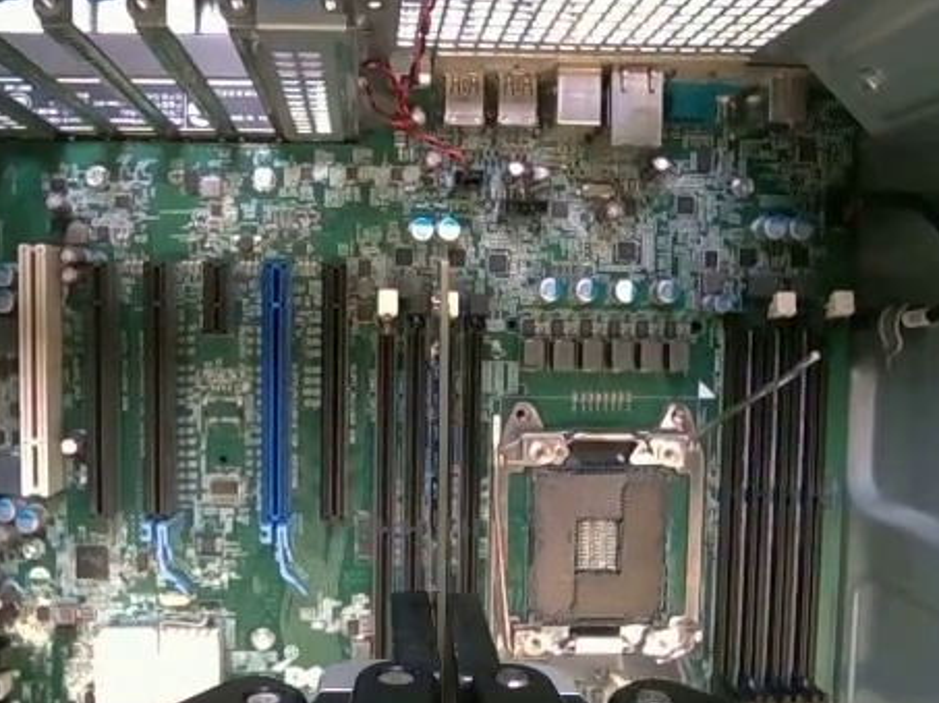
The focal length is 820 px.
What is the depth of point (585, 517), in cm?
29.3
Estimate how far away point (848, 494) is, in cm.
29.4
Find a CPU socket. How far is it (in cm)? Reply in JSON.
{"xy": [598, 536], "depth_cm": 29.4}
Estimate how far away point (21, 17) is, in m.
0.180
